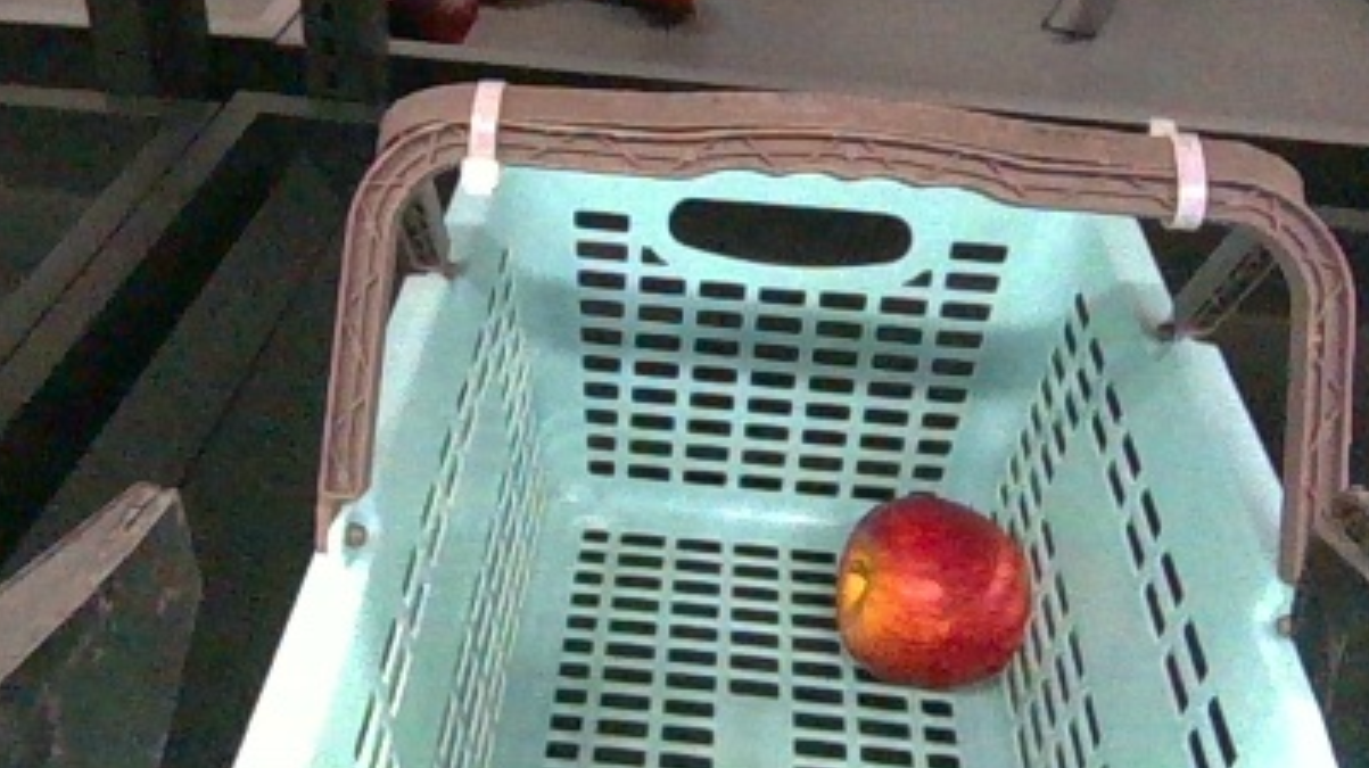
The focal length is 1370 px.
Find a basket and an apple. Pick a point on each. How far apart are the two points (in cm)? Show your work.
Basket: at (551, 500), depth ~ 65.8 cm
Apple: at (930, 588), depth ~ 54.9 cm
Offset in the image plane ~ 15.8 cm
Depth offset = 65.8 - 54.9 = 10.9 cm
Total distance = sqrt(offset in the image plane**2 + depth offset**2) = sqrt(15.8**2 + 10.9**2) = 19.2 cm
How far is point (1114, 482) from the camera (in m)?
0.501
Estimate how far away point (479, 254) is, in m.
0.535
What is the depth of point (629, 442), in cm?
65.6
